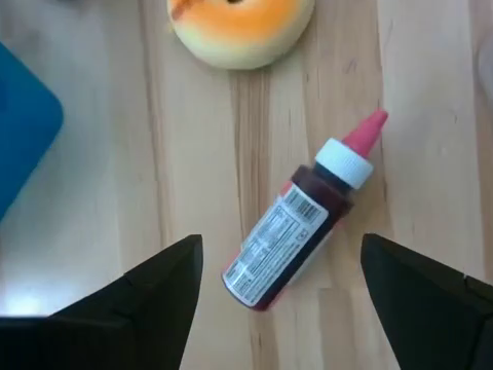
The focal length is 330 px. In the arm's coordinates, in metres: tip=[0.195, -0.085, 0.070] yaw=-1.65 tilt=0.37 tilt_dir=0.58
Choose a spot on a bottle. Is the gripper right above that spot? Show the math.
Bottle: pixel (293, 229)
Going straight down, the gripper lands at: (298, 224)
Error right in the image ≈ -0.003 m
Error up in the image ≈ -0.002 m
Image right, in the arm's axes = (cos(yaw), sin(yaw)) = (cos(-1.65), sin(-1.65)) = (-0.079, -0.997)
Image up, in the arm's axes = (-sin(yaw), cos(yaw)) = (0.997, -0.079)
Move = error right × image right + error up × image up = -0.003 × (-0.079, -0.997) + (-0.002) × (0.997, -0.079) = (-0.002, 0.003) m
New position = tip + move = (0.195, -0.085) + (-0.002, 0.003) = (0.193, -0.082) m
Distance to move = √((-0.002)² + 0.003²) = 0.004 m
Lined up (within 0.02 m)? 0.004 < 0.02, so yes
